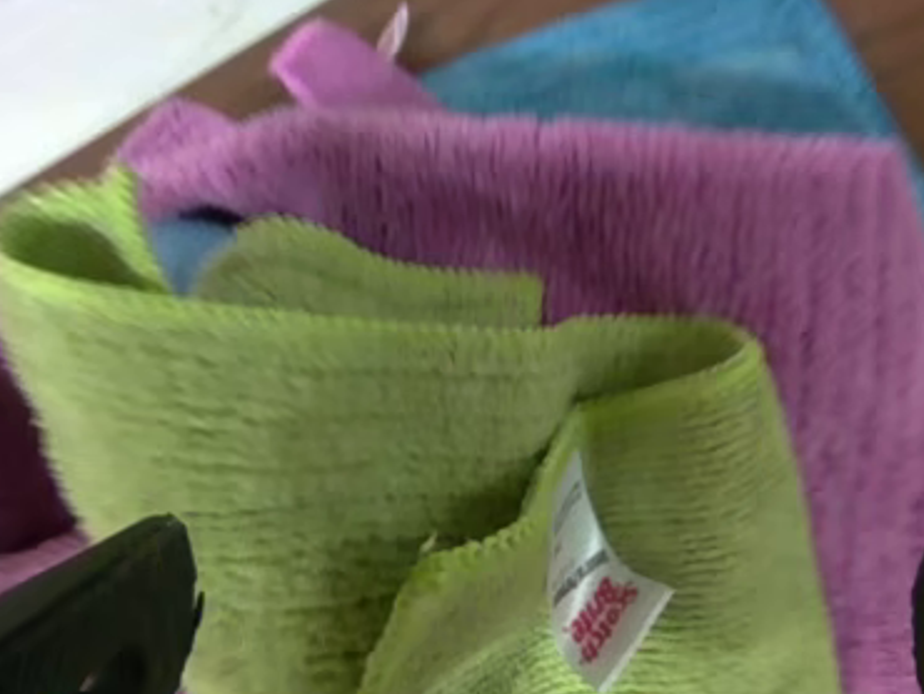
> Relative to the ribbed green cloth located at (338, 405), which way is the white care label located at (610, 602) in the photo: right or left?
Right
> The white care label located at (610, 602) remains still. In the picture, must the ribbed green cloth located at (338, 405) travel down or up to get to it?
Down
